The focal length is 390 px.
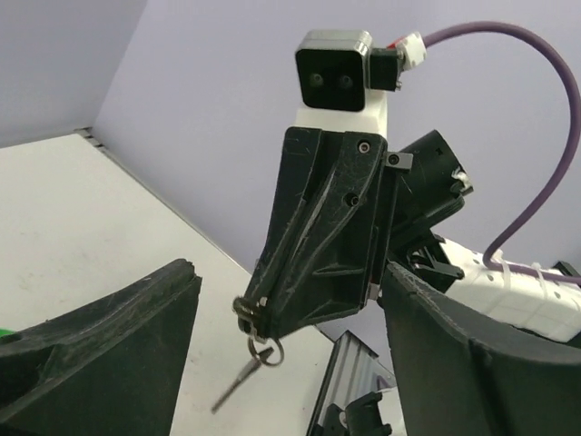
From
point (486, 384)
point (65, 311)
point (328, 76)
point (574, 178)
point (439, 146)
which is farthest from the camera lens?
point (574, 178)

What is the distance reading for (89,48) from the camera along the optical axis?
72.8cm

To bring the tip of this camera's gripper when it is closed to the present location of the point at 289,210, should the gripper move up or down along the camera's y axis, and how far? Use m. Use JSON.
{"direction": "up", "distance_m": 0.023}

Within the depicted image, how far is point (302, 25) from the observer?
27.78 inches

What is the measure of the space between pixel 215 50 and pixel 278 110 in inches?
6.59

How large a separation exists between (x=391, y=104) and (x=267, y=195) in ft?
1.003

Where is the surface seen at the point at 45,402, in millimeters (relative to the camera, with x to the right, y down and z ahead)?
(-40, 30, 64)

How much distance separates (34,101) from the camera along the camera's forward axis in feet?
2.320

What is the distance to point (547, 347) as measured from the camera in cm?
7.2

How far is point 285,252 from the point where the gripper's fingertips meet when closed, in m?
0.037

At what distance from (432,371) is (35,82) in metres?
0.800

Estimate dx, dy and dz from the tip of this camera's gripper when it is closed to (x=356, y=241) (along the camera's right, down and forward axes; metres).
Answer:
(0.038, -0.006, 0.068)

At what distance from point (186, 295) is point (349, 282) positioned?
107mm

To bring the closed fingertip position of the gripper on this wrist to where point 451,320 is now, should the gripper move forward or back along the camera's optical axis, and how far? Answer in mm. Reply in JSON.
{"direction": "back", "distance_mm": 62}

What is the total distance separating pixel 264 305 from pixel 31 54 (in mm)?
684

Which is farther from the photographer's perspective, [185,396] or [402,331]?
[185,396]

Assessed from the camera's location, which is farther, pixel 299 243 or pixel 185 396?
pixel 185 396

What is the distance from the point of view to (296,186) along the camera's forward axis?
0.699ft

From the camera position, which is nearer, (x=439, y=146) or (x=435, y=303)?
(x=435, y=303)

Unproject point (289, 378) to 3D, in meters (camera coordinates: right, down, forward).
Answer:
(-0.002, 0.283, 0.689)

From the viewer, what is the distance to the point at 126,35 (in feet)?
2.587

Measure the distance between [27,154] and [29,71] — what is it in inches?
5.70

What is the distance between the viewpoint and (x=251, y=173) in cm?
82.9

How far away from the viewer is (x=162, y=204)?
0.828 meters

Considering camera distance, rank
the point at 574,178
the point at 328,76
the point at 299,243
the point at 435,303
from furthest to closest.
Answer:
the point at 574,178 → the point at 328,76 → the point at 299,243 → the point at 435,303

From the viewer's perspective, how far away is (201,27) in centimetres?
75.9

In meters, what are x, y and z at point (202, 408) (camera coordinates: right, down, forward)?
(-0.124, 0.269, 0.553)
